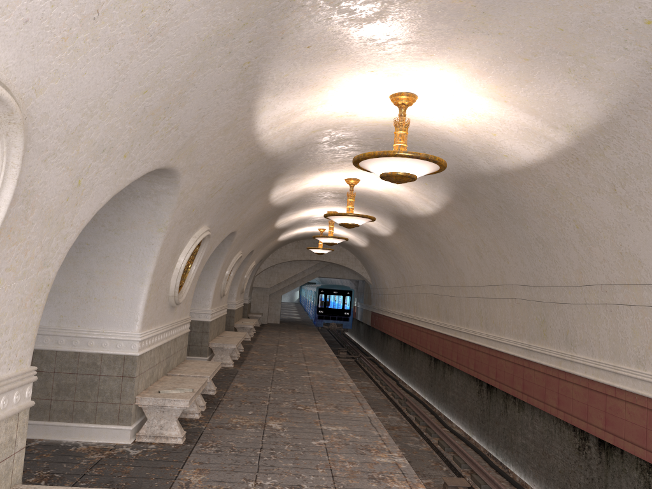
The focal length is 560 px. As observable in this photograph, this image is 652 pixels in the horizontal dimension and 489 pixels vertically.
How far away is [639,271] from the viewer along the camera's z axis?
6029 mm

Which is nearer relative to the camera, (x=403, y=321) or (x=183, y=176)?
(x=183, y=176)

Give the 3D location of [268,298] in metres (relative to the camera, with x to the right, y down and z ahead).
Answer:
(-2.71, 2.56, 26.54)

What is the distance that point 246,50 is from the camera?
399 cm

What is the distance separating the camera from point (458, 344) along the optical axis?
41.9 feet

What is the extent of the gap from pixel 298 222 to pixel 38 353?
11.6 meters

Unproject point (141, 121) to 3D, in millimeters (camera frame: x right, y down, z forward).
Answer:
(-1231, -823, 3771)

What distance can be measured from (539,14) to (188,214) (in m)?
4.31

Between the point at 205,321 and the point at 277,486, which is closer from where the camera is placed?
the point at 277,486

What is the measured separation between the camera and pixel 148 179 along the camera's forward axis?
18.0ft

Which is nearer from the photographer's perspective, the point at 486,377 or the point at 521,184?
the point at 521,184

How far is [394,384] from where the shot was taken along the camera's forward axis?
18.1 meters

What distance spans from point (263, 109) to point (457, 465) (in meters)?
7.35

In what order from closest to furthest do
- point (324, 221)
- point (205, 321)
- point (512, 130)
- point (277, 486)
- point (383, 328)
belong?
point (277, 486) < point (512, 130) < point (205, 321) < point (324, 221) < point (383, 328)

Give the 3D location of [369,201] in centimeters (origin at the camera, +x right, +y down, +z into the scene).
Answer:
(101, -100, 1308)

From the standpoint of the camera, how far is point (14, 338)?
11.1 ft

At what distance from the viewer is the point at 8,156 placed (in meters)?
2.53

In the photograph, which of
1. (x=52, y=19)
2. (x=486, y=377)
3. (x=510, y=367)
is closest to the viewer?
(x=52, y=19)

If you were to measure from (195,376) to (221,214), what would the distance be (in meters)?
2.40

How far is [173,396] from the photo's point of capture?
257 inches

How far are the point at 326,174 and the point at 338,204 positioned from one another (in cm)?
409

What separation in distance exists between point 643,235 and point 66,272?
618 centimetres

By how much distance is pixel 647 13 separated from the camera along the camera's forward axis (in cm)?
367
